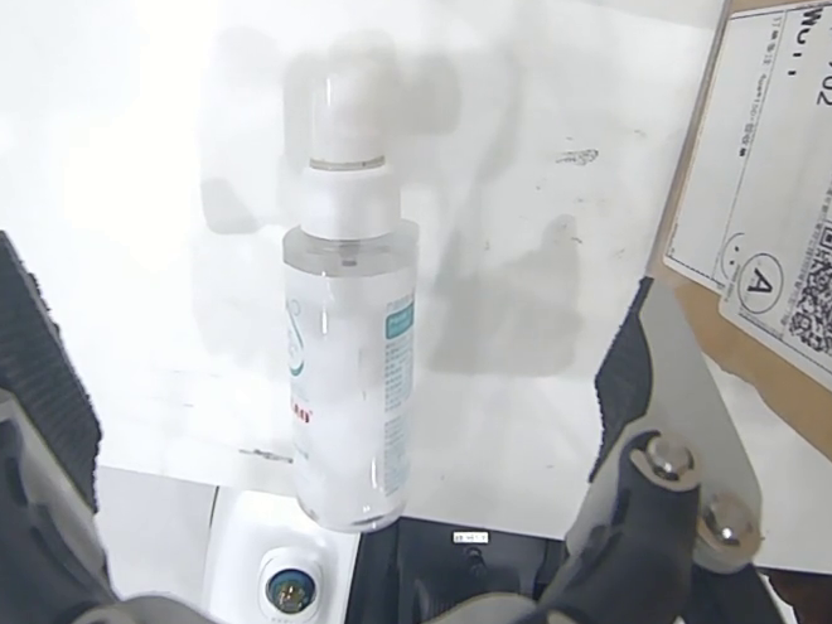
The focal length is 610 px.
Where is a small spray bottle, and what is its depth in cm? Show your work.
Pixel: (354, 250)
Opposite edges: (286, 292), (413, 297)
Apparent size = sqrt((413 - 286)**2 + (297 - 292)**2) = 127 px
Actual size ~ 3.6 cm
Distance = focal length * actual size / apparent size = 610 * 3.6 / 127 = 17.3 cm
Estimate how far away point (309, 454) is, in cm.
18.9
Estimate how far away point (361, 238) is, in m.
0.168
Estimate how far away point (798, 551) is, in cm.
24.2
